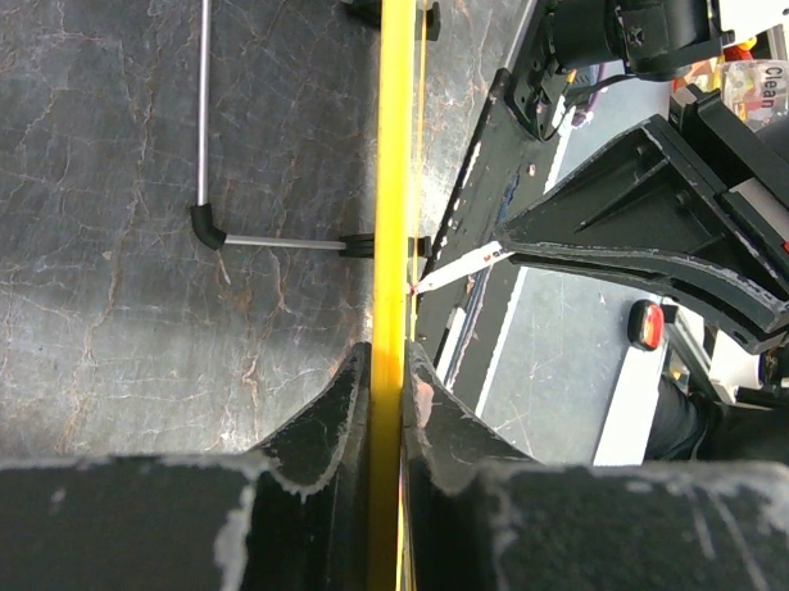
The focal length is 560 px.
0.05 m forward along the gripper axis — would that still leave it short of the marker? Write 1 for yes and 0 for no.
1
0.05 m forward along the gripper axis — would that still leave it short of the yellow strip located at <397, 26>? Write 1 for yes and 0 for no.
0
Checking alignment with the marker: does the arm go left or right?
right
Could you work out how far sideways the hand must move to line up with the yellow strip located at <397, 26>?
0.003 m to the right
